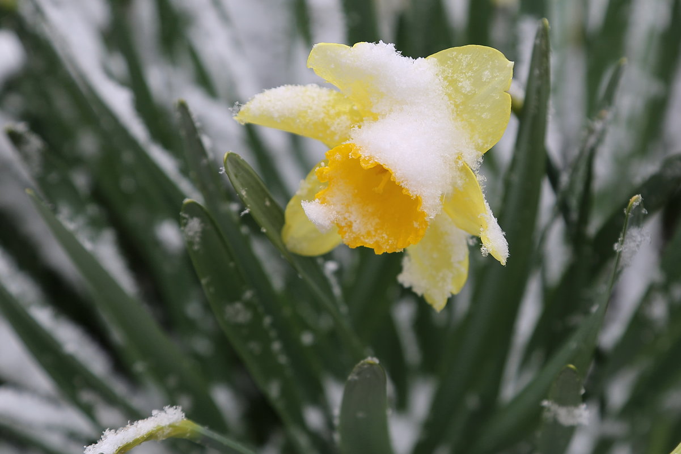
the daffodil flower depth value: 19.9 centimetres.
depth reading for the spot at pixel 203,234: 22.2 centimetres.
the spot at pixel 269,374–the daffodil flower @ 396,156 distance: 9.8 centimetres.
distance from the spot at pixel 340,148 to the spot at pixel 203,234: 4.8 centimetres.
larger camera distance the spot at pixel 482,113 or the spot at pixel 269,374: The spot at pixel 269,374.
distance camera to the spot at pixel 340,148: 21.0 centimetres.
